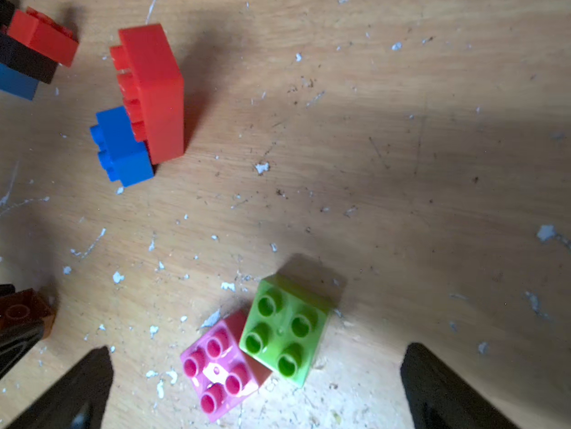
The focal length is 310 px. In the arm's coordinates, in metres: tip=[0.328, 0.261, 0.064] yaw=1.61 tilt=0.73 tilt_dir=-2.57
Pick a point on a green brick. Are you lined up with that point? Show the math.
Green brick: at (287, 319)
Where the gripper would land, going straight down: (284, 331)
Error right in the image ≈ 0.001 m
Error up in the image ≈ 0.005 m
Image right, in the arm's axes = (cos(yaw), sin(yaw)) = (cos(1.61), sin(1.61)) = (-0.039, 0.999)
Image up, in the arm's axes = (-sin(yaw), cos(yaw)) = (-0.999, -0.039)
Move = error right * image right + error up * image up = 0.001 * (-0.039, 0.999) + 0.005 * (-0.999, -0.039) = (-0.005, 0.001) m
New position = tip + move = (0.328, 0.261) + (-0.005, 0.001) = (0.323, 0.262) m
Distance to move = sqrt((-0.005)^2 + 0.001^2) = 0.005 m
Lined up (within 0.02 m)? 0.005 < 0.02, so yes
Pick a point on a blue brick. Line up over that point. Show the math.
Blue brick: at (123, 158)
Where the gripper would land, going straight down: (284, 331)
Error right in the image ≈ -0.084 m
Error up in the image ≈ 0.074 m
Image right, in the arm's axes = (cos(yaw), sin(yaw)) = (cos(1.61), sin(1.61)) = (-0.039, 0.999)
Image up, in the arm's axes = (-sin(yaw), cos(yaw)) = (-0.999, -0.039)
Move = error right * image right + error up * image up = -0.084 * (-0.039, 0.999) + 0.074 * (-0.999, -0.039) = (-0.071, -0.087) m
New position = tip + move = (0.328, 0.261) + (-0.071, -0.087) = (0.257, 0.174) m
Distance to move = sqrt((-0.071)^2 + (-0.087)^2) = 0.112 m
Already lined up (within 0.02 m)? 0.112 >= 0.02, so no
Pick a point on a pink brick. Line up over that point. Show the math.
Pink brick: at (226, 376)
Where the gripper would land, going straight down: (284, 331)
Error right in the image ≈ -0.026 m
Error up in the image ≈ -0.019 m
Image right, in the arm's axes = (cos(yaw), sin(yaw)) = (cos(1.61), sin(1.61)) = (-0.039, 0.999)
Image up, in the arm's axes = (-sin(yaw), cos(yaw)) = (-0.999, -0.039)
Move = error right * image right + error up * image up = -0.026 * (-0.039, 0.999) + (-0.019) * (-0.999, -0.039) = (0.020, -0.025) m
New position = tip + move = (0.328, 0.261) + (0.020, -0.025) = (0.348, 0.236) m
Distance to move = sqrt(0.020^2 + (-0.025)^2) = 0.032 m
Already lined up (within 0.02 m)? 0.032 >= 0.02, so no
